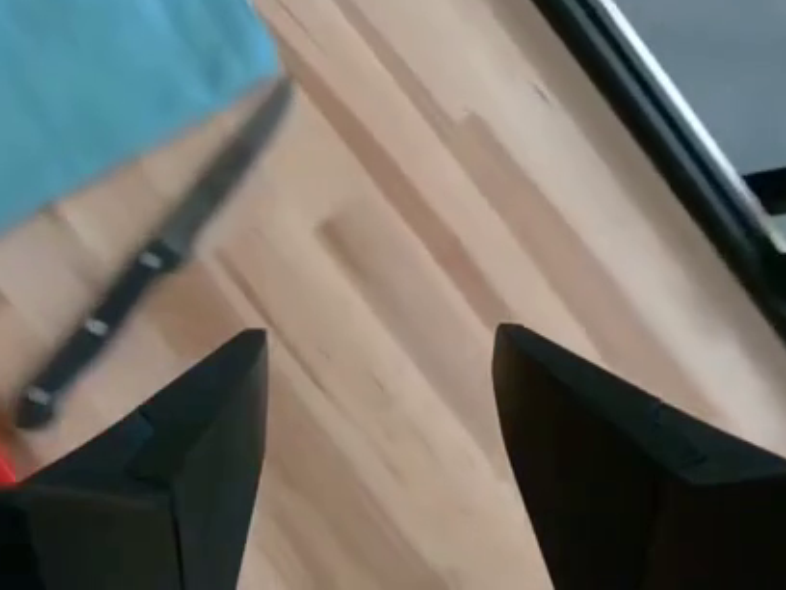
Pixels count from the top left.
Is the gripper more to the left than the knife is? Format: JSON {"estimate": false}
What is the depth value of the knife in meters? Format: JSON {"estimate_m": 0.296}
